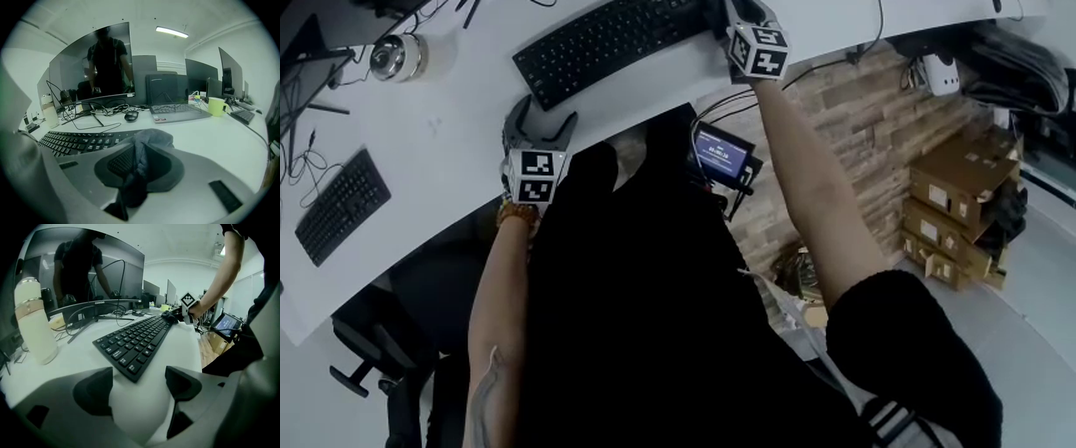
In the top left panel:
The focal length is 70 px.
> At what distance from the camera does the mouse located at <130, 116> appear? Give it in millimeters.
Roughly 278 mm from the viewpoint.
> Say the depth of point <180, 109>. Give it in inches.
Depth: 13.6 in.
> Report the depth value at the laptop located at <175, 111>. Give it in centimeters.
That's 32.1 cm.
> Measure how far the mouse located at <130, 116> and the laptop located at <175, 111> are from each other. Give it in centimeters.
22.8 cm or so.
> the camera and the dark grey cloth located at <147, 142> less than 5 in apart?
Yes
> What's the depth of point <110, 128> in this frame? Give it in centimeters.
I'd say 23.8 cm.
